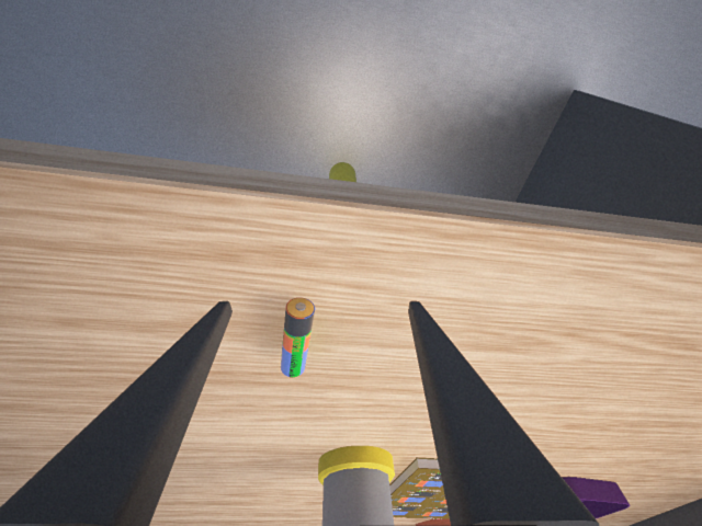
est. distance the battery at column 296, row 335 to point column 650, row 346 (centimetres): 28
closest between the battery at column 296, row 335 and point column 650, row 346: battery at column 296, row 335
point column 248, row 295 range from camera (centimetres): 20
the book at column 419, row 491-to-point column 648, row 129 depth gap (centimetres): 27
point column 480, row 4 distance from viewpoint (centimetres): 79
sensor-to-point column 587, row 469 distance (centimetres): 43
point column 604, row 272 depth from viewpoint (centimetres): 20
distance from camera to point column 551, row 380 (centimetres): 28
